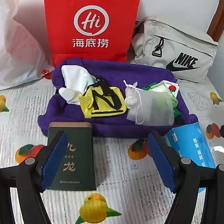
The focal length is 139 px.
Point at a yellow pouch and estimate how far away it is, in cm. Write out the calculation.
Pixel: (106, 103)
Edges: (79, 102), (123, 94)
Size in pixels = √((123 − 79)² + (102 − 94)²) = 45 px
True size ≈ 10.1 cm
Distance = focal length × true size / size in pixels = 139 × 10.1 / 45 = 31.2 cm
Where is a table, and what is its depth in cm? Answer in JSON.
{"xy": [4, 127], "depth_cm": 26.1}
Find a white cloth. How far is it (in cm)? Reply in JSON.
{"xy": [74, 84], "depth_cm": 32.0}
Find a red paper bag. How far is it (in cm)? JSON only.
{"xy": [92, 19], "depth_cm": 29.4}
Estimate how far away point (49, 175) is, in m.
0.071
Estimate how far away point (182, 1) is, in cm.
39.1
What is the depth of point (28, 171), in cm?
6.2
